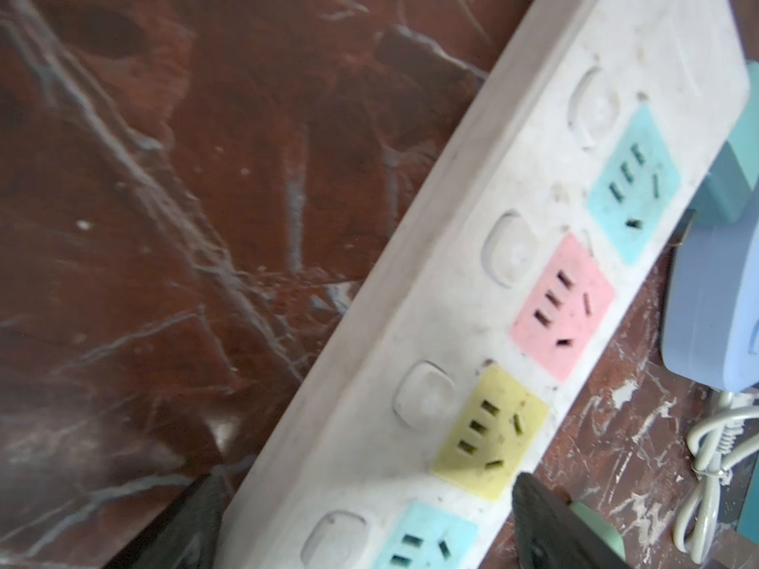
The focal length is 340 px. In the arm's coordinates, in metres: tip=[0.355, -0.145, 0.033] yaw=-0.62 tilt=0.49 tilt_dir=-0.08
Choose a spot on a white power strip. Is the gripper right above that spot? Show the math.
White power strip: pixel (545, 212)
Spot straight below the gripper: (364, 496)
Gap right in the picture ≈ 0.051 m
Gap up in the picture ≈ 0.072 m
Picture right, in the arm's axes = (cos(yaw), sin(yaw)) = (cos(-0.62), sin(-0.62)) = (0.814, -0.581)
Picture up, in the arm's axes = (-sin(yaw), cos(yaw)) = (0.581, 0.814)
Move = gap right × picture right + gap up × picture up = 0.051 × (0.814, -0.581) + 0.072 × (0.581, 0.814) = (0.083, 0.029) m
Target = tip + move = (0.355, -0.145) + (0.083, 0.029) = (0.438, -0.116) m
Length of the move = √(0.083² + 0.029²) = 0.088 m
Lined up (within 0.02 m)? 0.088 ≥ 0.02, so no
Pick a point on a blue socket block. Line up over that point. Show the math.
Blue socket block: pixel (430, 540)
Spot straight below the gripper: (364, 496)
Gap right in the picture ≈ 0.019 m
Gap up in the picture ≈ -0.017 m
Picture right, in the arm's axes = (cos(yaw), sin(yaw)) = (cos(-0.62), sin(-0.62)) = (0.814, -0.581)
Picture up, in the arm's axes = (-sin(yaw), cos(yaw)) = (0.581, 0.814)
Move = gap right × picture right + gap up × picture up = 0.019 × (0.814, -0.581) + (-0.017) × (0.581, 0.814) = (0.006, -0.025) m
Target = tip + move = (0.355, -0.145) + (0.006, -0.025) = (0.361, -0.170) m
Length of the move = √(0.006² + (-0.025)²) = 0.026 m
Lined up already (within 0.02 m)? 0.026 ≥ 0.02, so no
